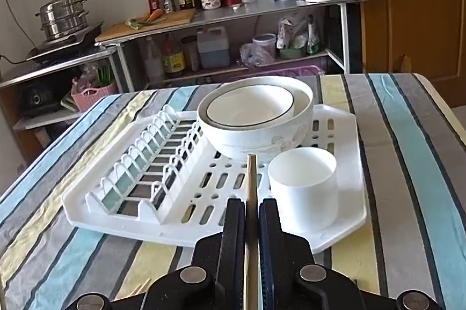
Width-wise, the white cup comes in at 59mm.
Judging from the image, the white cup is about 88mm long.
Between the white cup at <299, 167> and the striped cloth at <442, 231>, the distance is 172mm.
In this image, the depth of the white cup is roughly 335mm.
